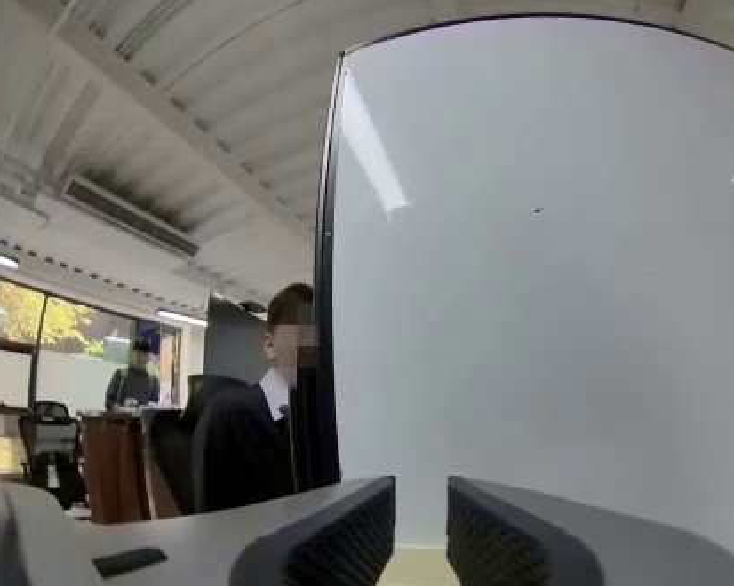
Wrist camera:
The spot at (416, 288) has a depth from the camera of 8.7 inches.
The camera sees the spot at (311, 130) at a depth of 68.2 inches.
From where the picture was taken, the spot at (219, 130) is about 64.4 inches away.
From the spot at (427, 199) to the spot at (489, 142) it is 3.6 inches.
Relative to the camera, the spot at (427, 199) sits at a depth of 9.6 inches.
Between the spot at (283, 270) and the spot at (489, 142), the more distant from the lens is the spot at (283, 270).
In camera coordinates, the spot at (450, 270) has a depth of 8.4 inches.
